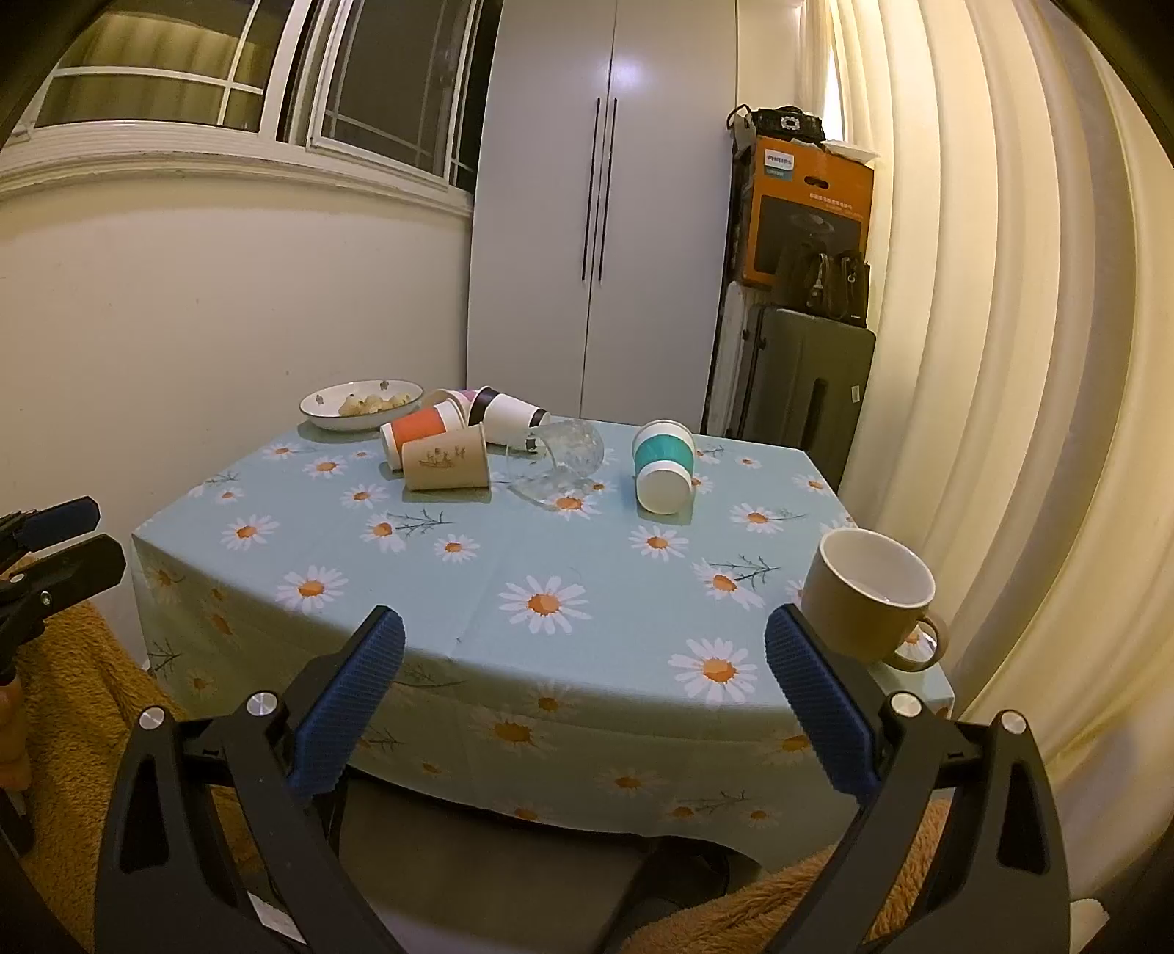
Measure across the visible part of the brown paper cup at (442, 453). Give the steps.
Physical size ≈ 5.7 cm
Edge pixels: (440, 434), (448, 488)
Size in pixels = √((448 - 440)² + (488 - 434)²) = 55 px
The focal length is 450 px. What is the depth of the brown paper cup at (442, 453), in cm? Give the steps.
Depth = focal length × physical size / size in pixels = 450 × 5.7 / 55 = 46.6 cm
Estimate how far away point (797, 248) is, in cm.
109.4
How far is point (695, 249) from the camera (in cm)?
153.0
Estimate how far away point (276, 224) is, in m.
0.687
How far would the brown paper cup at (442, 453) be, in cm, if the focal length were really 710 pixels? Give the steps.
Depth = focal length × physical size / size in pixels = 710 × 5.7 / 55 = 73.6 cm
